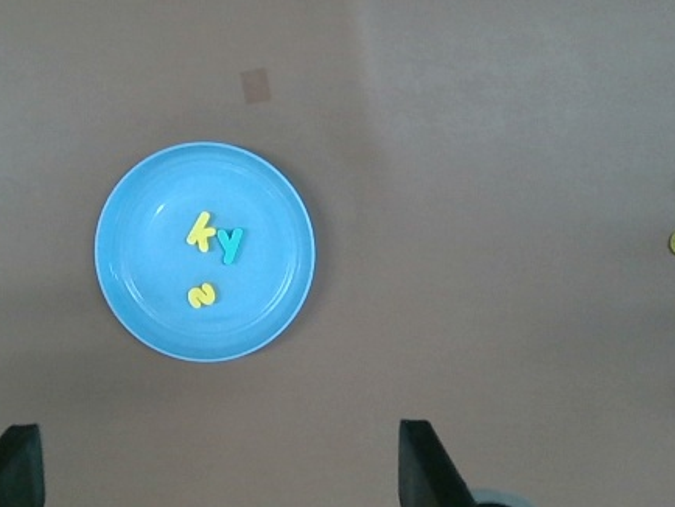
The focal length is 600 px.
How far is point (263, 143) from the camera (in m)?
0.557
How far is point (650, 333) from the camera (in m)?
0.552
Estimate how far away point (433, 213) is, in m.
0.554
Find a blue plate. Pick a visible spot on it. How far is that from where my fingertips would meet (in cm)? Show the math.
Where the fingertips would meet: pixel (223, 433), depth: about 16.4 cm
Blue plate: pixel (266, 294), depth: about 55.7 cm
Ahead = object depth - fingertip depth = 55.7 - 16.4 = 39.3 cm
Right of the fingertips: about 1.5 cm
Down from the fingertips: about 2.0 cm
Distance = sqrt(ahead^2 + right^2 + down^2) = sqrt(39.3^2 + 1.5^2 + 2.0^2) = 39.4 cm
